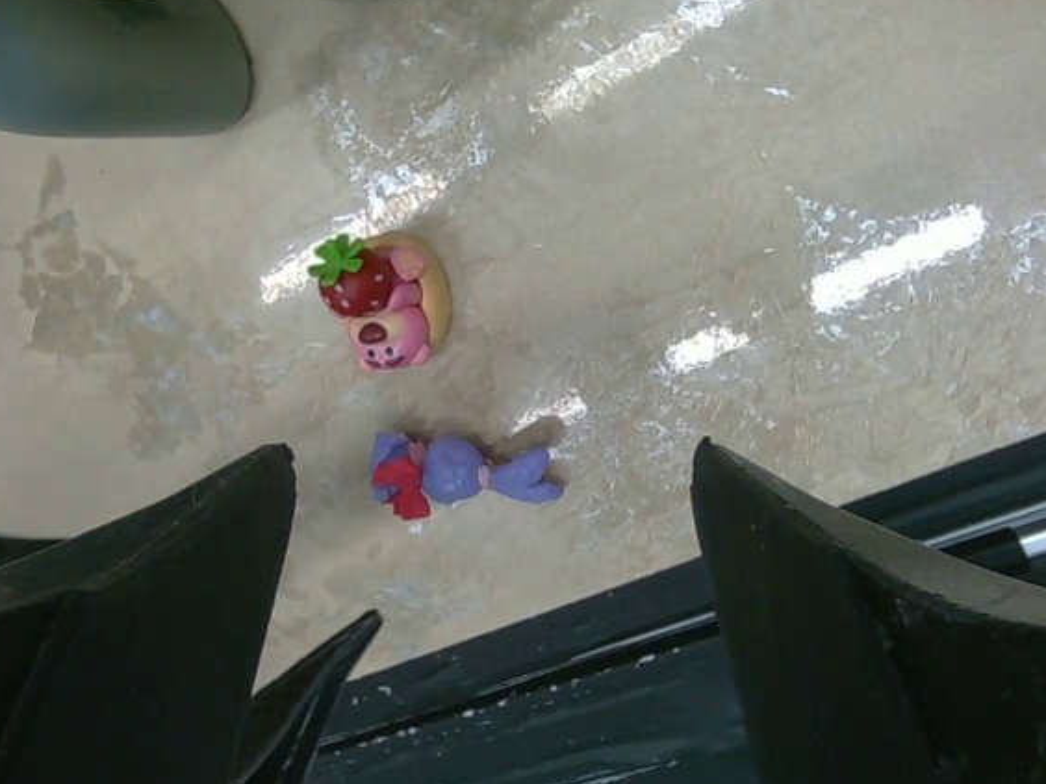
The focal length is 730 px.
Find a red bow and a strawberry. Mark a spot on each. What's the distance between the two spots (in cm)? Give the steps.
Red bow: pixel (397, 473), depth ~ 34.1 cm
Strawberry: pixel (357, 277), depth ~ 29.8 cm
Difference in the image plane ~ 8.7 cm
Depth difference = 34.1 - 29.8 = 4.3 cm
Straight-line distance = sqrt(difference in the image plane**2 + depth difference**2) = sqrt(8.7**2 + 4.3**2) = 9.7 cm
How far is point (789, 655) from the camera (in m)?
0.101
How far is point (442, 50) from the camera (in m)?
0.312
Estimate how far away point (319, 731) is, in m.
0.276
